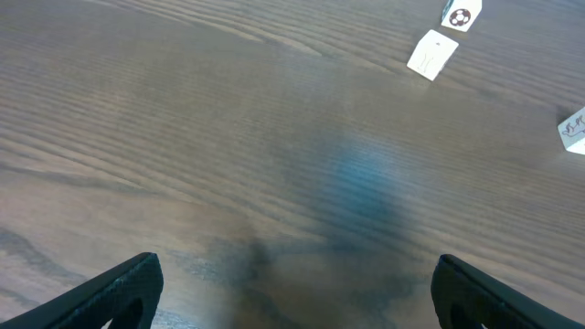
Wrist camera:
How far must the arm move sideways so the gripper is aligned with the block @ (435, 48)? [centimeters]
13.1 right
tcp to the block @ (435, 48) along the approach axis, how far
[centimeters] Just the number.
22.3
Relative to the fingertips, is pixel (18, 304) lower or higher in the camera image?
lower
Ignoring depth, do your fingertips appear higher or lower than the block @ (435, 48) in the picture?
lower
